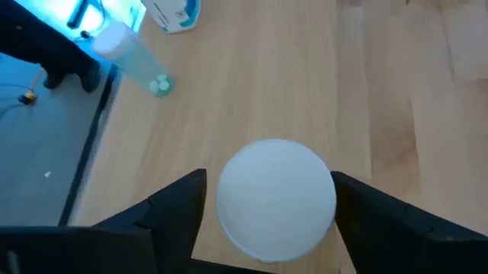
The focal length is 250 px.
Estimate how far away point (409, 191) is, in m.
0.263
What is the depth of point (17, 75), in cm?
215.1
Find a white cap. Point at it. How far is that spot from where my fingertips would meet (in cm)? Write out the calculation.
Where the fingertips would meet: pixel (269, 182), depth ≈ 11.0 cm
White cap: pixel (277, 190), depth ≈ 8.7 cm
Forward = object depth - fingertip depth = 8.7 - 11.0 = -2.3 cm
Right of the fingertips ≈ 0.1 cm
Down from the fingertips ≈ -0.1 cm
Distance = sqrt(forward^2 + right^2 + down^2) = sqrt((-2.3)^2 + 0.1^2 + (-0.1)^2) = 2.3 cm
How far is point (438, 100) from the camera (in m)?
0.287
